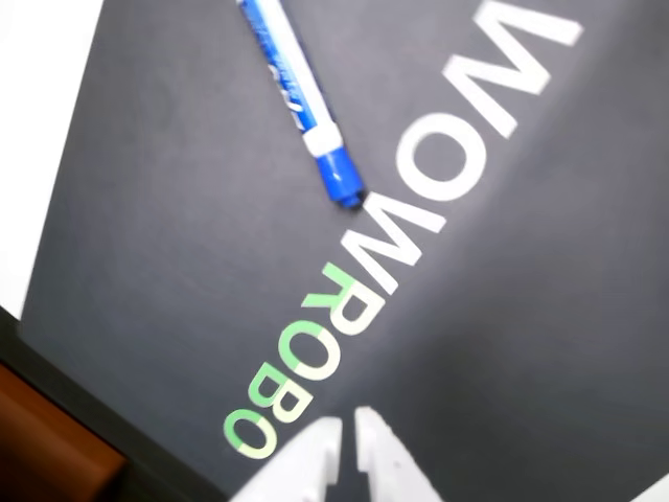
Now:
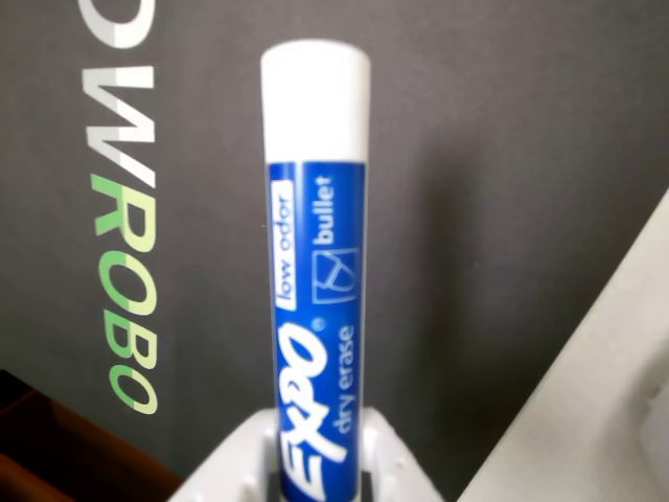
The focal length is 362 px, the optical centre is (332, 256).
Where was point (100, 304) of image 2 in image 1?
[264, 357]
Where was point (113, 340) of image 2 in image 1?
[256, 389]
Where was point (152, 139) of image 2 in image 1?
[411, 263]
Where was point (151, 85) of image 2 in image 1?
[435, 228]
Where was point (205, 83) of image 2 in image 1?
[486, 246]
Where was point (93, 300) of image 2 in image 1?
[258, 353]
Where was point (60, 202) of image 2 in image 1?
[275, 270]
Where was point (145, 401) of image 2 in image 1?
[259, 446]
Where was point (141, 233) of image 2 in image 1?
[352, 320]
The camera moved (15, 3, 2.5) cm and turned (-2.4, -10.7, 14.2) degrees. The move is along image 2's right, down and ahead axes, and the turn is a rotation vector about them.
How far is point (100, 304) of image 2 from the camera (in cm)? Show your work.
Same point in image 1: (264, 357)
Lens distortion: small
With the camera's turn undone = (264, 357) rotated by (2.4, 10.7, -14.2) degrees = (356, 345)
Parallax in x = 356 − 100 = 256 px
Pixels from centre = 356 − 332 = 24 px
Depth = (focal length × move right − pixels from centre × move ahead) ÷ parallax = (362 × 15 − 24 × 2.5) ÷ 256 = (5430 − 60) ÷ 256 = 5370 ÷ 256 = 21.0 cm
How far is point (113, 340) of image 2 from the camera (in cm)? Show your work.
Same point in image 1: (256, 389)
Lens distortion: small
With the camera's turn undone = (256, 389) rotated by (2.4, 10.7, -14.2) degrees = (357, 376)
Parallax in x = 357 − 113 = 244 px
Pixels from centre = 357 − 332 = 25 px
Depth = (focal length × move right − pixels from centre × move ahead) ÷ parallax = (362 × 15 − 25 × 2.5) ÷ 244 = (5430 − 62.5) ÷ 244 = 5367.5 ÷ 244 = 22.0 cm
